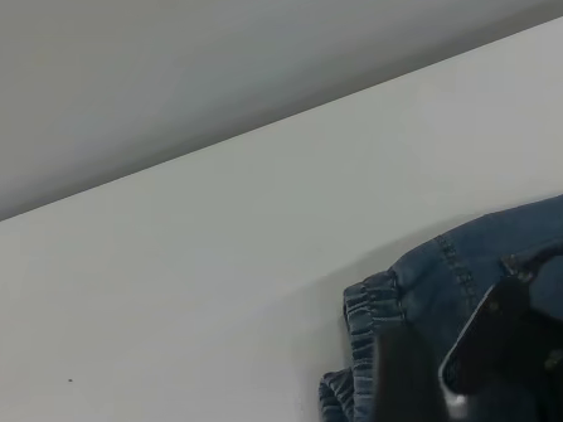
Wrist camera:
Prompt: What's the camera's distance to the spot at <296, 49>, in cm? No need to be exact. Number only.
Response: 65

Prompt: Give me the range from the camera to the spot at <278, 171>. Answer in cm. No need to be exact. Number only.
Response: 64

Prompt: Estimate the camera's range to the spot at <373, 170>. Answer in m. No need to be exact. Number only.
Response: 0.62

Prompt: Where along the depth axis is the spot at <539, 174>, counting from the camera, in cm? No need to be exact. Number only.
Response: 58

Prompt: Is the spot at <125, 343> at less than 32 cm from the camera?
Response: nope

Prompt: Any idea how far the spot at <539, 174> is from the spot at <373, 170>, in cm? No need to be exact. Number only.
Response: 13

